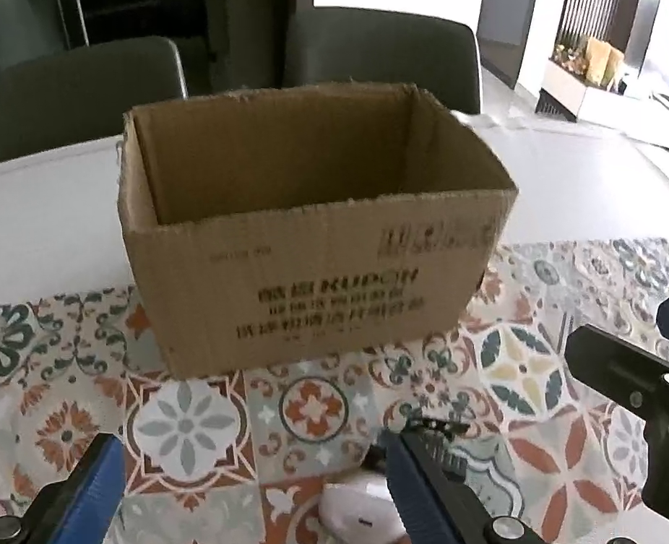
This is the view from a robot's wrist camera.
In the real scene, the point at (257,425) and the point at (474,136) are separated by 257mm, point to point.
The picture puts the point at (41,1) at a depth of 1008mm.
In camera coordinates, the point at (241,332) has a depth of 283mm.
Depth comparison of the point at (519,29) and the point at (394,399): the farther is the point at (519,29).
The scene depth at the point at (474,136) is 298mm.
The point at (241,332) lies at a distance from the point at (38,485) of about 188mm.
